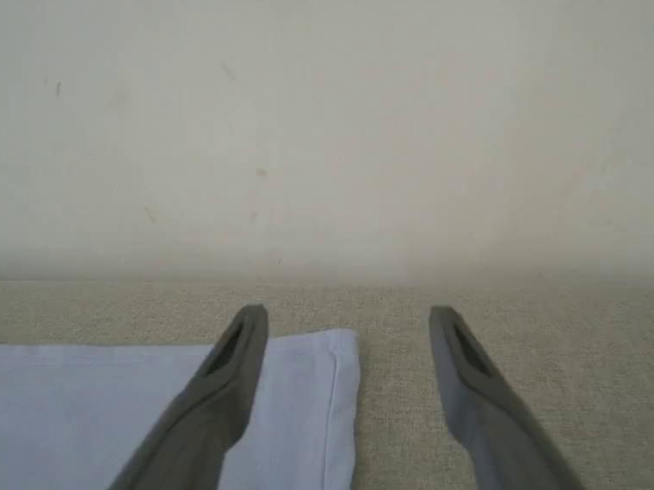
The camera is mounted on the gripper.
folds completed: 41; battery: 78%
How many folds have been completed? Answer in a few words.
41 folds
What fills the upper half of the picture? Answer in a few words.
A pale, marked wall
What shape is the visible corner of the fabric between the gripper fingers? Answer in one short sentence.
It is a slightly rounded, roughly right-angled corner.
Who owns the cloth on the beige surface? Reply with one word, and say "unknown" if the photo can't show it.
Unknown
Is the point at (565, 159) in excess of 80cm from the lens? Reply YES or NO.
NO
